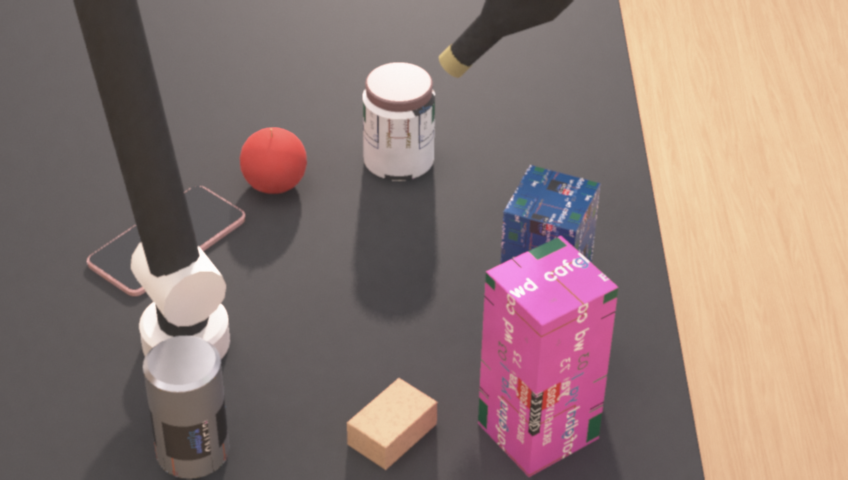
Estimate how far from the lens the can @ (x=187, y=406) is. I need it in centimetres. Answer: 139 centimeters
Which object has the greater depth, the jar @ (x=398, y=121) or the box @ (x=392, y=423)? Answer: the jar
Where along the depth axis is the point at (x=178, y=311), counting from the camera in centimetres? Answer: 150 centimeters
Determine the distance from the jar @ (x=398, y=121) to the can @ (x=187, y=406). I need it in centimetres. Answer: 45 centimeters
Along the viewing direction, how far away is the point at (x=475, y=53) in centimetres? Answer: 160 centimeters
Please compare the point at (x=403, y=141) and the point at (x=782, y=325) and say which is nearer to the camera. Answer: the point at (x=403, y=141)
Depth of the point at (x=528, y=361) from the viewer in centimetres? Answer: 138 centimeters
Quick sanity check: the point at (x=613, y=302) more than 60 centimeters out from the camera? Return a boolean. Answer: true
